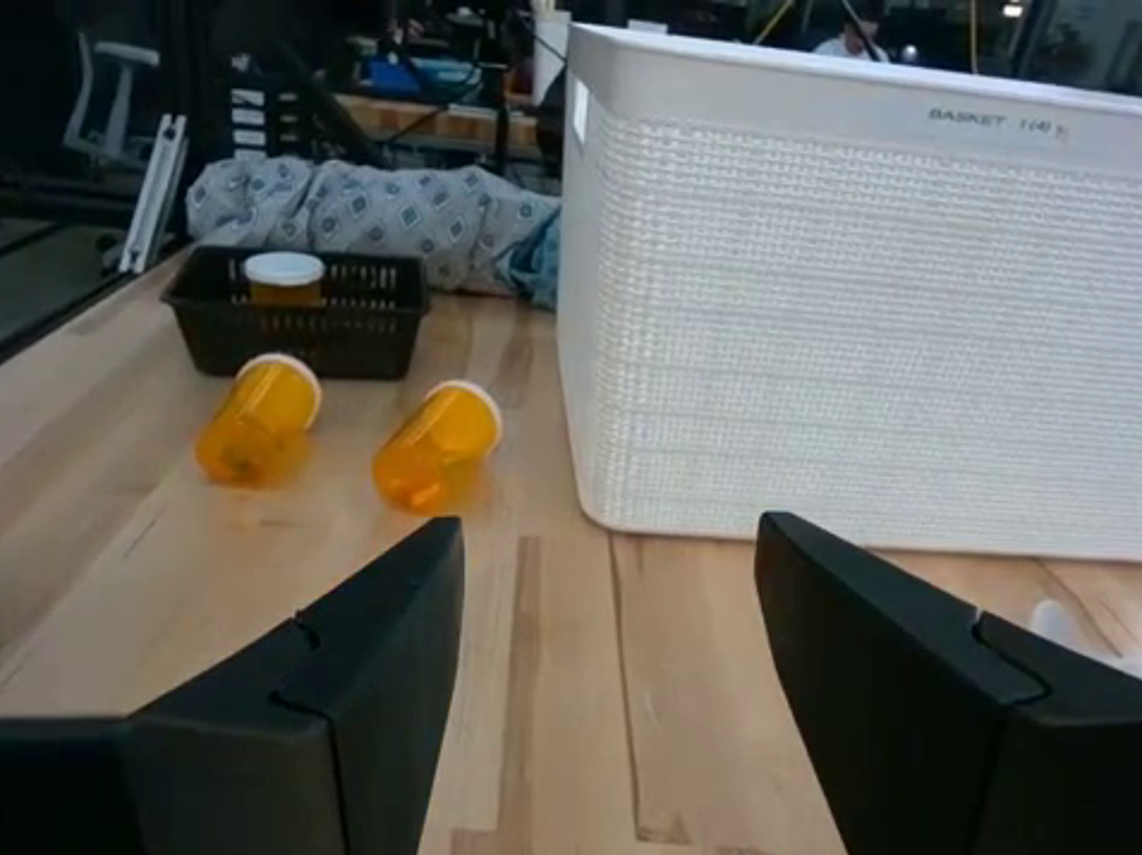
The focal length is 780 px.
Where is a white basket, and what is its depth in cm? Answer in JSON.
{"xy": [944, 322], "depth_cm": 32.5}
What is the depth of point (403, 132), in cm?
165.0
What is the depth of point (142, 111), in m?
2.714
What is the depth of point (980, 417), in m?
0.353
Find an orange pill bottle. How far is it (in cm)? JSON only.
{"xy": [427, 463], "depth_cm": 37.7}
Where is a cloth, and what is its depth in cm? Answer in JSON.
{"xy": [444, 216], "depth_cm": 60.7}
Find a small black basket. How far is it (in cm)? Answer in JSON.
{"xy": [353, 336], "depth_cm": 48.0}
